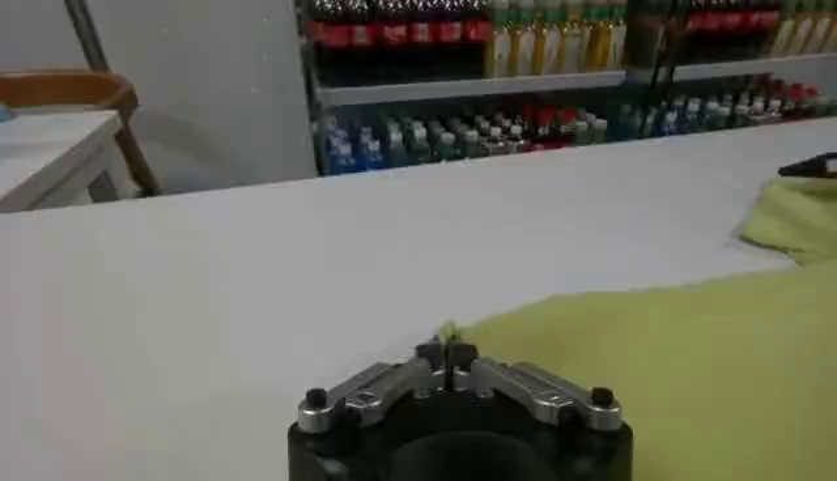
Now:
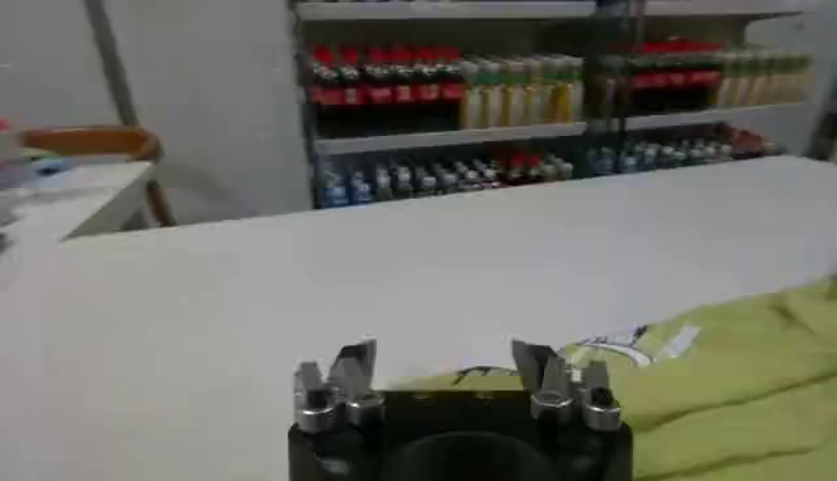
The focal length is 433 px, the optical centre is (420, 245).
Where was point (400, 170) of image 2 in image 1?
[415, 125]
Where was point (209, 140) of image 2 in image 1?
[193, 90]
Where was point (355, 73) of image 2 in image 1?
[364, 7]
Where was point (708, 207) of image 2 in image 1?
out of view
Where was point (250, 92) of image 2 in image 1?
[238, 32]
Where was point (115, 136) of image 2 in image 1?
[80, 82]
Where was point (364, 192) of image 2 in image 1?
[373, 151]
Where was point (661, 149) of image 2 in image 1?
[704, 104]
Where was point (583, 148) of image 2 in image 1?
[619, 101]
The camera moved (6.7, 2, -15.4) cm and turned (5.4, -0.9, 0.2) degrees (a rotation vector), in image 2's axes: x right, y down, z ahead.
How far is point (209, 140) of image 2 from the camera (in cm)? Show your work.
Match in image 1: (193, 90)
Lens distortion: small
Without the rotation = (193, 90) rotated by (-5.4, 0.9, -0.2) degrees = (207, 136)
Parallax in y = 136 - 140 = -4 px, too small to triangulate
Estimated depth ~ 170.5 cm
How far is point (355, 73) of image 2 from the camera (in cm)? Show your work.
Match in image 1: (364, 7)
Lens distortion: small
Without the rotation = (364, 7) rotated by (-5.4, 0.9, -0.2) degrees = (373, 58)
Parallax in x = 373 - 355 = 18 px
Pixels from centre = 373 - 420 = -47 px
Depth = (focal length * move right - pixels from centre * move ahead) / parallax = (433 * 6.7 - (-47) * (-15.4)) / 18 = (2901.1 - 723.8) / 18 = 2177.3 / 18 = 121.0 cm
